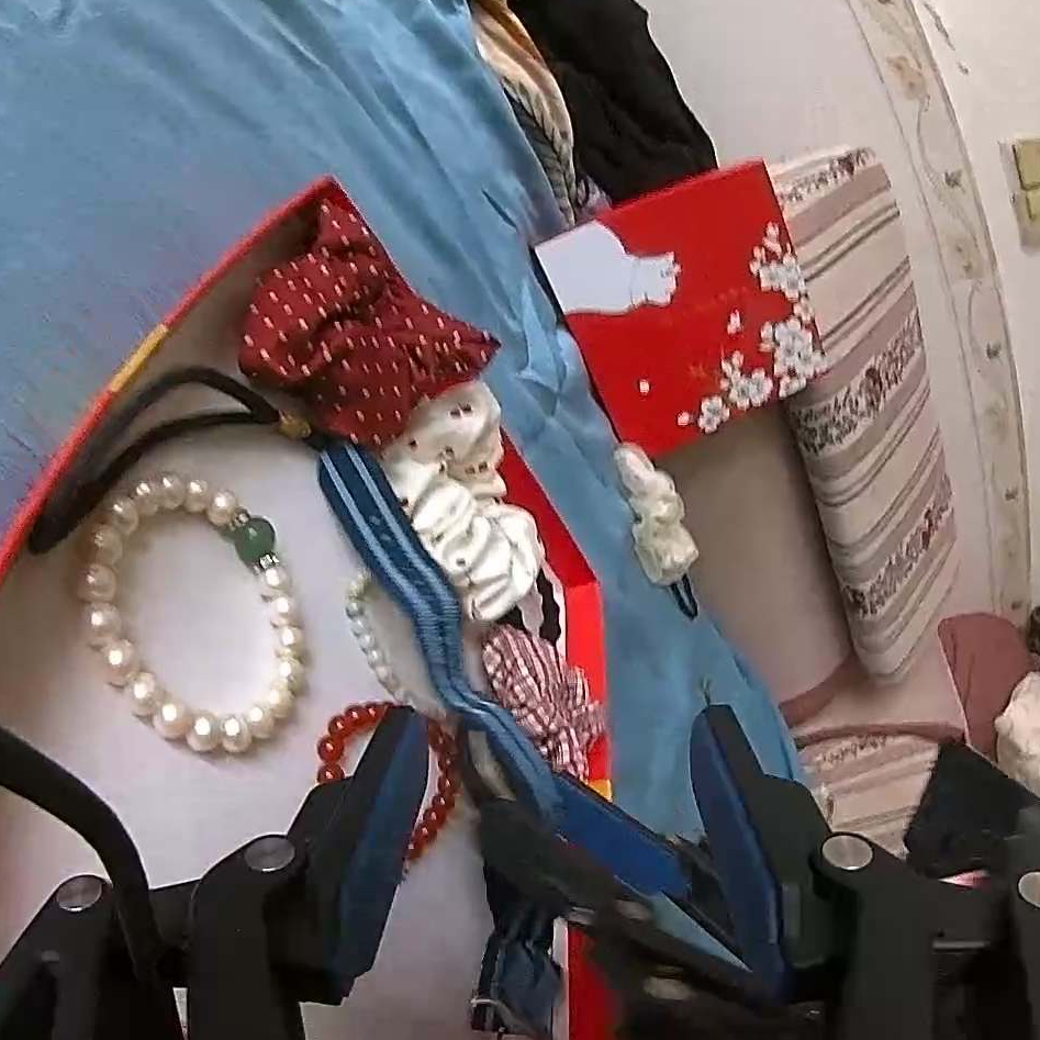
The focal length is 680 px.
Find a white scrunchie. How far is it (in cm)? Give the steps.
Location: (663, 543)
Edges: (633, 445), (676, 581)
Size in pixels = sqrt((676 - 633)^2 + (581 - 445)^2) = 143 px
True size: about 12.8 cm
Distance from the camera = focal length * true size / size in pixels = 680 * 12.8 / 143 = 60.9 cm
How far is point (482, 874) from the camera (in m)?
0.23
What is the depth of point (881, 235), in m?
0.69
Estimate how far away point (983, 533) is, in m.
1.11
